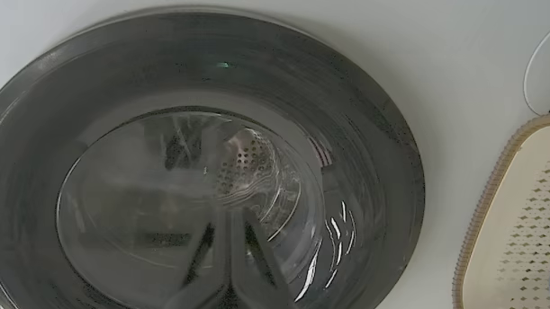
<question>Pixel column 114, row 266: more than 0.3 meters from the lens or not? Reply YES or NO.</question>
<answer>YES</answer>
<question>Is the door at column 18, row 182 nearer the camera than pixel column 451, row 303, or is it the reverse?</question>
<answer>the door at column 18, row 182</answer>
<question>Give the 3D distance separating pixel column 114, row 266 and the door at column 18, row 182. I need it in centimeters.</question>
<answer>17.0 centimeters</answer>
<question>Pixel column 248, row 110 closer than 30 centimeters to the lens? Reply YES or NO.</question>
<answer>NO</answer>
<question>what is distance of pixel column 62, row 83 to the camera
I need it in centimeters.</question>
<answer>34.3 centimeters</answer>
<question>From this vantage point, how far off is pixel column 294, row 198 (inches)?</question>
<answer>20.4 inches</answer>
